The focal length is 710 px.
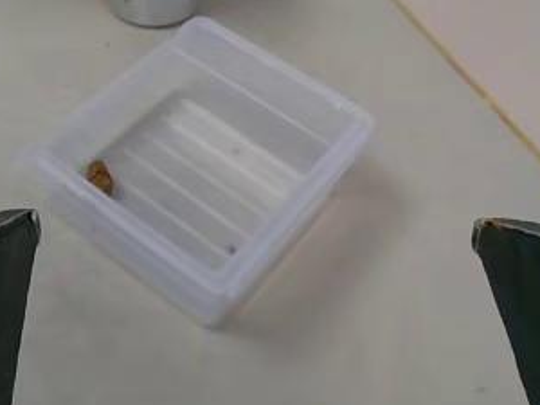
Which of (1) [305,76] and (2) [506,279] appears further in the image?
(1) [305,76]

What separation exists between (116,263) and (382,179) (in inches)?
4.65

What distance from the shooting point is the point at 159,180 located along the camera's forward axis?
291 millimetres

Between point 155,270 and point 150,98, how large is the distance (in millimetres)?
91

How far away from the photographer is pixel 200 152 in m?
0.302

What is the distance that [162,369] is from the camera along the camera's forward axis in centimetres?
24.6

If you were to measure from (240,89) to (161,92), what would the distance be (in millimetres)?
35

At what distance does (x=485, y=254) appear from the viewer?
0.349 ft

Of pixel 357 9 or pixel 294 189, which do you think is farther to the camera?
pixel 357 9

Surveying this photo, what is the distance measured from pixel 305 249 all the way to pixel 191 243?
0.146ft

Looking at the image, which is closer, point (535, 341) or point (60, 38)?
point (535, 341)

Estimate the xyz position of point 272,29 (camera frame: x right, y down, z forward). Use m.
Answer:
(0.001, -0.086, 0.350)

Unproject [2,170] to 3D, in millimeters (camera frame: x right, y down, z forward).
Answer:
(-110, -13, 283)

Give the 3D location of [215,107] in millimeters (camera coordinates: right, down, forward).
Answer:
(-25, -43, 314)

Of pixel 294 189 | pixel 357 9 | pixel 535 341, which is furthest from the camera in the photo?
pixel 357 9

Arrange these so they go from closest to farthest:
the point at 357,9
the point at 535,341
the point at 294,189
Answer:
1. the point at 535,341
2. the point at 294,189
3. the point at 357,9

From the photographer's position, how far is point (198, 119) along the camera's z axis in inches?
12.23

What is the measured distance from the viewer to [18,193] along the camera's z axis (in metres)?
0.278

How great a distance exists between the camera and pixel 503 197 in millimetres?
310

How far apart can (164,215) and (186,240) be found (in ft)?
0.047

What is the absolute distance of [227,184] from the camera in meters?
0.294

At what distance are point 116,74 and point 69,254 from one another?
97 millimetres

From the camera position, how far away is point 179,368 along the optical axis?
0.812 ft
